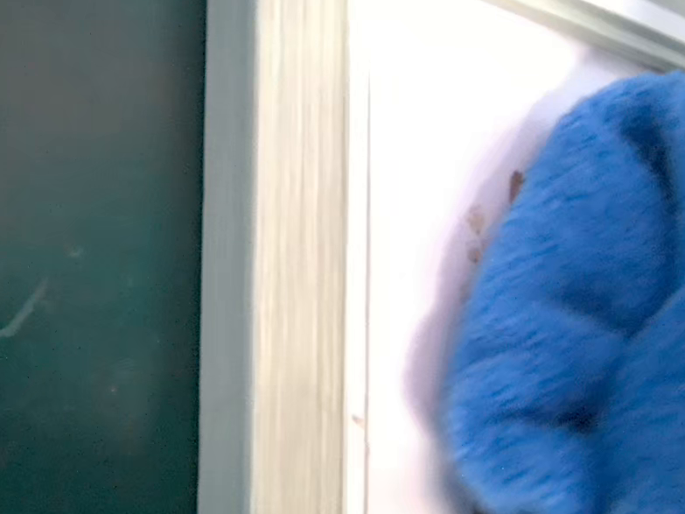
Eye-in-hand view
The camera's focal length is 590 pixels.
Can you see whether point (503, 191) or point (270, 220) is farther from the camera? point (503, 191)
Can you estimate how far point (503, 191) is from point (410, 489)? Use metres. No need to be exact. 0.06 m
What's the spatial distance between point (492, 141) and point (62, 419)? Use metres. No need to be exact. 0.09 m
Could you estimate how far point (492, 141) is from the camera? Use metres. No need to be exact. 0.12 m
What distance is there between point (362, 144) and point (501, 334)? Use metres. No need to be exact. 0.04 m
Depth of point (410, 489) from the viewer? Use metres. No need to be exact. 0.11 m
